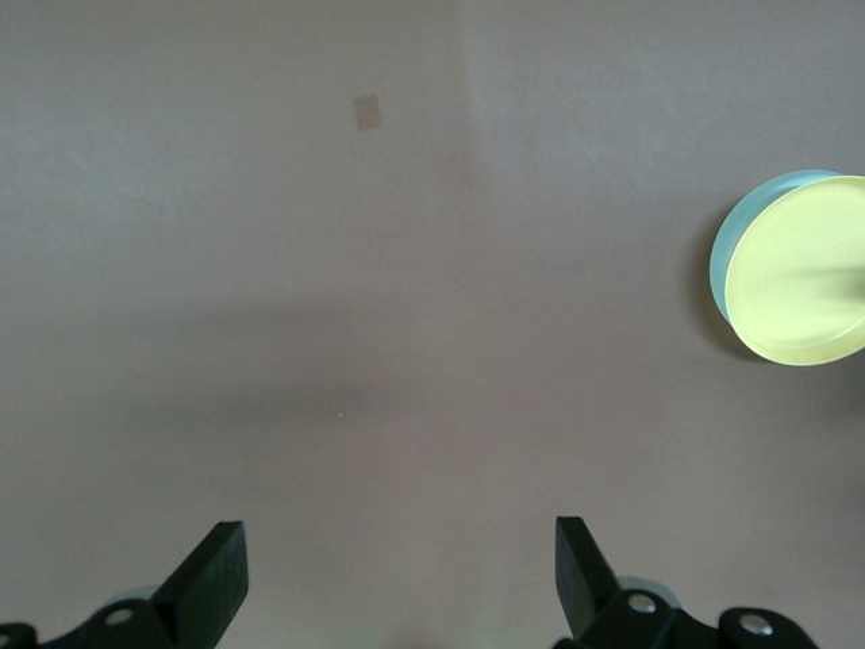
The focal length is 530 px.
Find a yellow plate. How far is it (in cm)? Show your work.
Pixel: (794, 290)
Edges: (794, 189), (794, 364)
Size in the image = 364 - 189 = 175 px
Real size ≈ 17.5 cm
Distance from the camera = focal length * real size / size in the image = 530 * 17.5 / 175 = 53.0 cm
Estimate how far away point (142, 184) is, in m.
0.526
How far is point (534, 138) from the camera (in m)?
0.508
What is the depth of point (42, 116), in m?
0.513
